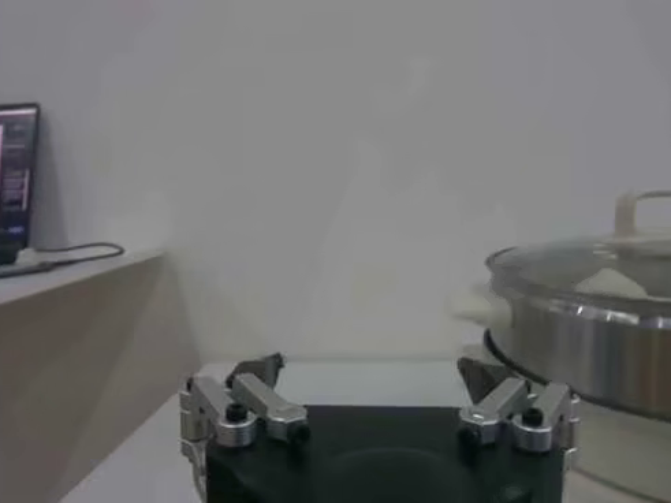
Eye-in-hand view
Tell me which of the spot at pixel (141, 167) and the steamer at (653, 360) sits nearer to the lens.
the steamer at (653, 360)

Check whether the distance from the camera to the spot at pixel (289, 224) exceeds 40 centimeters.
yes

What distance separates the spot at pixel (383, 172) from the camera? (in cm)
about 71.6 centimeters

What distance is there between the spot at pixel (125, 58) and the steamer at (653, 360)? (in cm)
about 82.8 centimeters

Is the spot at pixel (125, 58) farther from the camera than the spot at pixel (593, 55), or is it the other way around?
the spot at pixel (125, 58)

